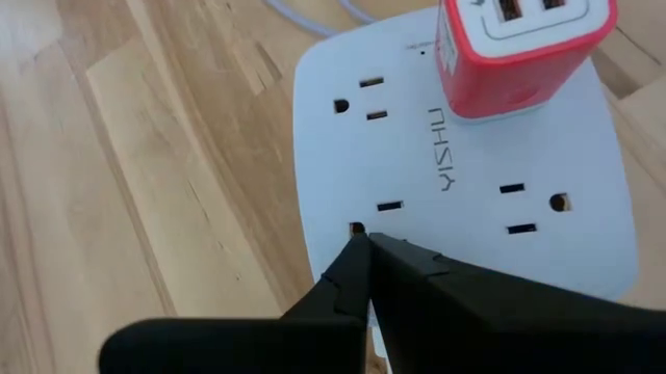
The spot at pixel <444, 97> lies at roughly 0.121 meters from the camera.
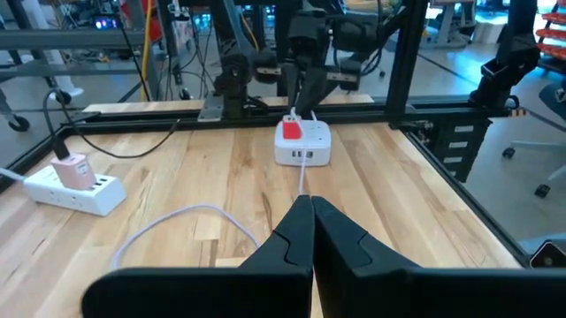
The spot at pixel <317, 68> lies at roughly 0.478 meters from the camera.
